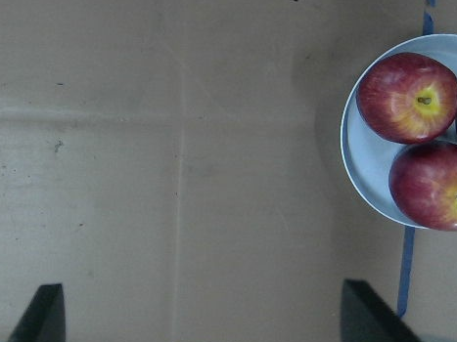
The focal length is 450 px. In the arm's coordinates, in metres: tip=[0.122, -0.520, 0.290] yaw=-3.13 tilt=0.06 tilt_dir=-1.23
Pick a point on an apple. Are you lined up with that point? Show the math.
Apple: pixel (409, 95)
Where the gripper would land: (185, 177)
Error right in the image ≈ 0.181 m
Error up in the image ≈ 0.075 m
Image right, in the arm's axes = (cos(yaw), sin(yaw)) = (cos(-3.13), sin(-3.13)) = (-1.000, -0.012)
Image up, in the arm's axes = (-sin(yaw), cos(yaw)) = (0.012, -1.000)
Move = error right · image right + error up · image up = 0.181 · (-1.000, -0.012) + 0.075 · (0.012, -1.000) = (-0.180, -0.077) m
New position = tip + move = (0.122, -0.520) + (-0.180, -0.077) = (-0.058, -0.597) m
Length of the move = √((-0.180)² + (-0.077)²) = 0.196 m
Lined up (within 0.02 m)? 0.196 ≥ 0.02, so no
